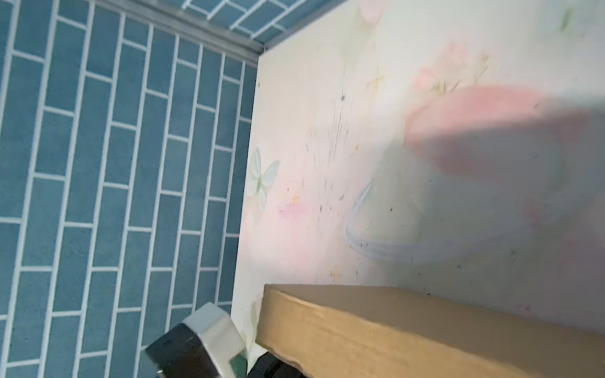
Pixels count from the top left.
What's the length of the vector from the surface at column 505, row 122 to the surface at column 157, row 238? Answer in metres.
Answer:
Just about 0.584 metres.
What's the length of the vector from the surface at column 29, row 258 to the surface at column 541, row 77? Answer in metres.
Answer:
Just about 0.676 metres.
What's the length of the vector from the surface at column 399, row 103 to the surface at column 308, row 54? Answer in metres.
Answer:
Just about 0.220 metres.
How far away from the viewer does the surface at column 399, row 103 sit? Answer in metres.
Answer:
Maybe 0.370 metres.
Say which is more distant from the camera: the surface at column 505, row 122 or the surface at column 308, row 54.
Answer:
The surface at column 308, row 54, I'd say.
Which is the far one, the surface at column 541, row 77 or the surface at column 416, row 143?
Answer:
That's the surface at column 416, row 143.
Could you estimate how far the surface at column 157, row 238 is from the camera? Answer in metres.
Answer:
0.659 metres.
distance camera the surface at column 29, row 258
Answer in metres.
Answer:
Roughly 0.568 metres.
